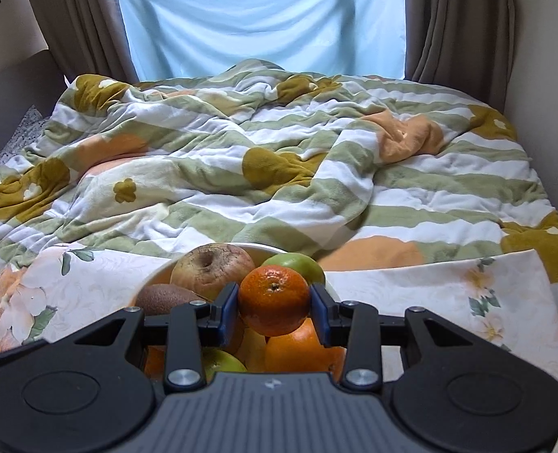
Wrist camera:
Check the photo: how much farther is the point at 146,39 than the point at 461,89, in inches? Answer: 7.2
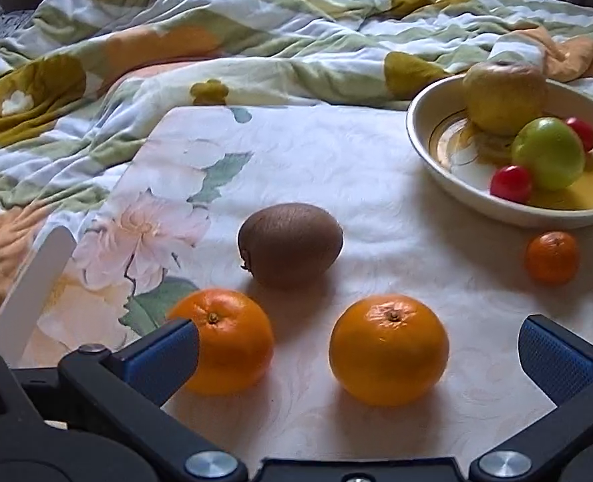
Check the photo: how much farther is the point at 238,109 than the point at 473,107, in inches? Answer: 3.5
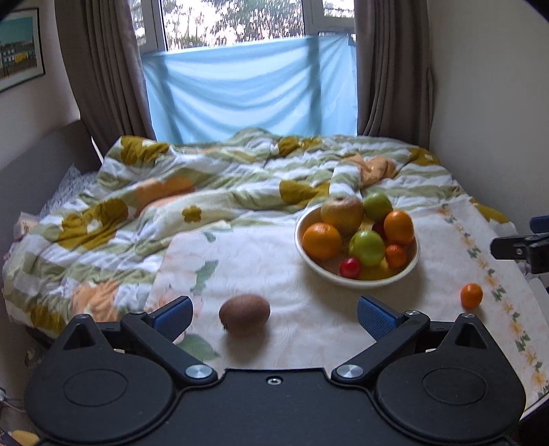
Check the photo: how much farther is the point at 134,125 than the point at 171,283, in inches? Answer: 34.4
